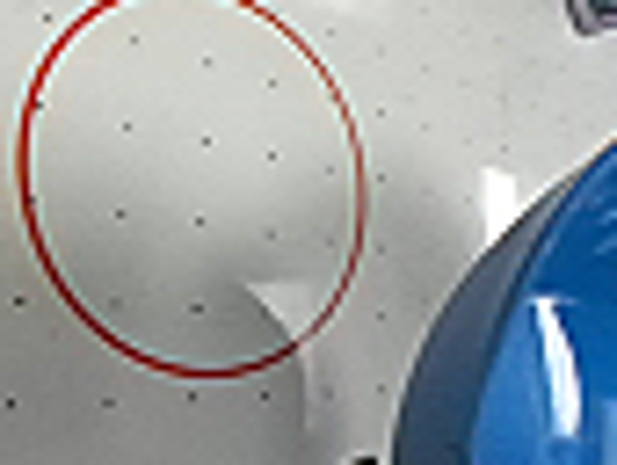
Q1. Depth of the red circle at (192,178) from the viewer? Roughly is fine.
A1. 20 centimetres

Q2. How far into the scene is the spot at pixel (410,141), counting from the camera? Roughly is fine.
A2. 26 centimetres

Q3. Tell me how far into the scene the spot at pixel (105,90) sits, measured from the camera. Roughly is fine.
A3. 18 centimetres

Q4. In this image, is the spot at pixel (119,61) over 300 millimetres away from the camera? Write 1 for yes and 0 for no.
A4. 0

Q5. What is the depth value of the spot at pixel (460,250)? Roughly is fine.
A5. 28 centimetres

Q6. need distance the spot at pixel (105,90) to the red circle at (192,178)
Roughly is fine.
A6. 4 centimetres

